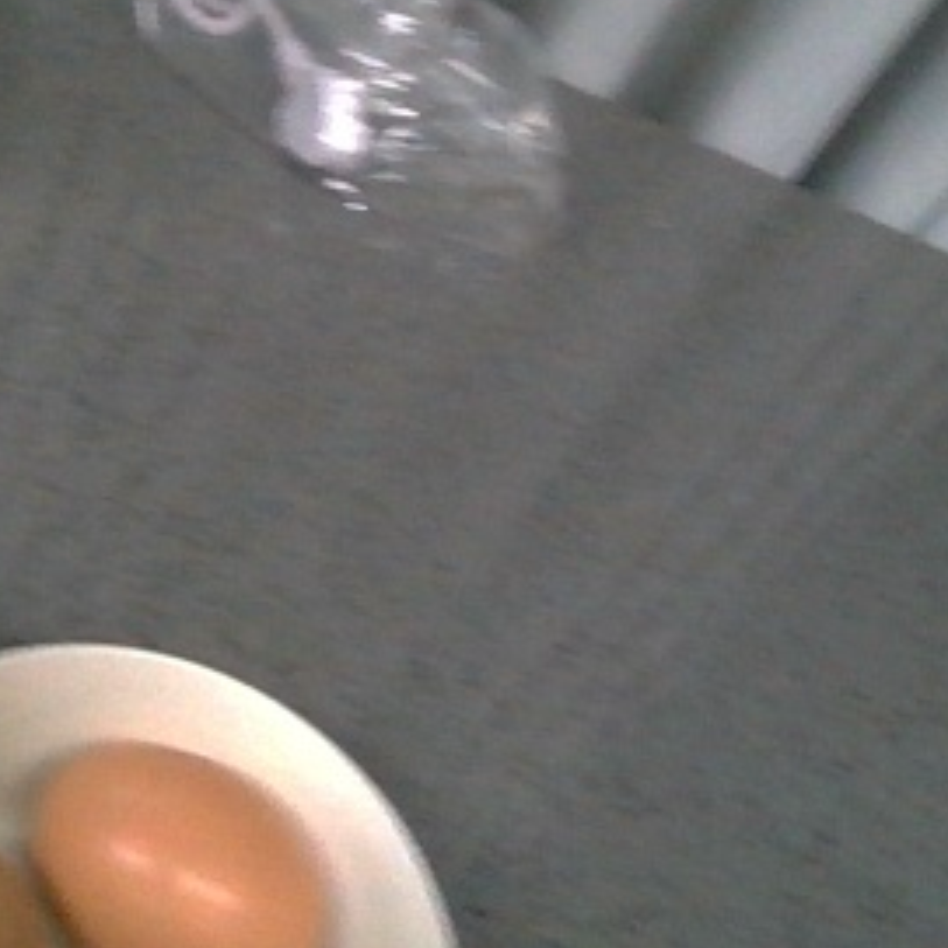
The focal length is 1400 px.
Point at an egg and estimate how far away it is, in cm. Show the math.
Pixel: (180, 869)
Edges: (40, 876), (323, 876)
Apparent span = 323 - 40 = 283 px
Actual span: about 5.1 cm
Distance = focal length * actual span / apparent span = 1400 * 5.1 / 283 = 25.2 cm
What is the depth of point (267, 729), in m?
0.264
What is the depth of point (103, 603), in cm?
32.6
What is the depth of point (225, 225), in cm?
44.8
